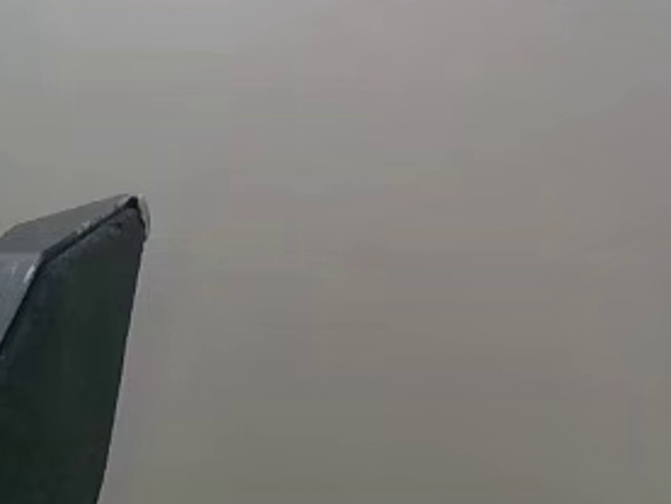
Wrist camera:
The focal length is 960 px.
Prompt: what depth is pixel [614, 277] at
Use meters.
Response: 0.145 m

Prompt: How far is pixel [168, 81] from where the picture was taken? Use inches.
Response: 6.7 in

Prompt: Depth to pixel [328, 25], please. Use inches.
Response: 7.4 in

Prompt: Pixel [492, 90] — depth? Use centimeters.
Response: 17.8 cm

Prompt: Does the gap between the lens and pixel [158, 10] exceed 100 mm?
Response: yep

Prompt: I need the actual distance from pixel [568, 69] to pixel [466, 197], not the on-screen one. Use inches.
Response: 1.8 in

